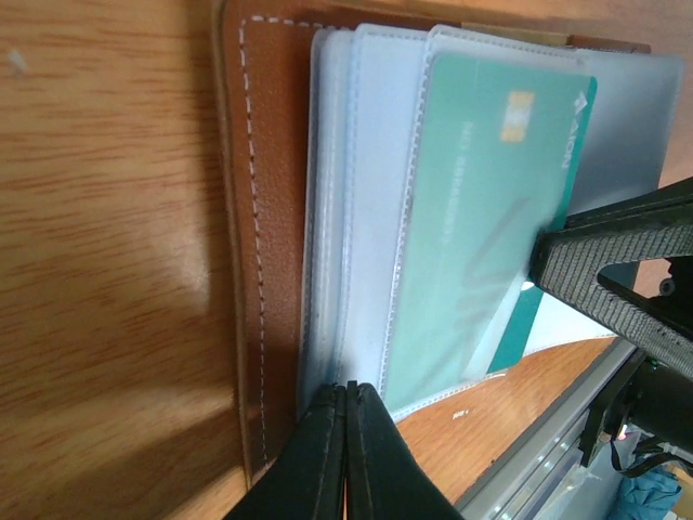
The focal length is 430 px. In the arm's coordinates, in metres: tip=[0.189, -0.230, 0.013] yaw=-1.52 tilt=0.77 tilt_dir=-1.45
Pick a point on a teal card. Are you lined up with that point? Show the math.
Teal card: at (504, 125)
Going straight down, the gripper lands at: (323, 389)
Offset right in the image ≈ 0.037 m
Offset up in the image ≈ 0.059 m
Image right, in the arm's axes = (cos(yaw), sin(yaw)) = (cos(-1.52), sin(-1.52)) = (0.051, -0.999)
Image up, in the arm's axes = (-sin(yaw), cos(yaw)) = (0.999, 0.051)
Move = offset right × image right + offset up × image up = 0.037 × (0.051, -0.999) + 0.059 × (0.999, 0.051) = (0.061, -0.034) m
New position = tip + move = (0.189, -0.230) + (0.061, -0.034) = (0.250, -0.264) m
Distance to move = √(0.061² + (-0.034)²) = 0.070 m
Lined up (within 0.02 m)? 0.070 ≥ 0.02, so no
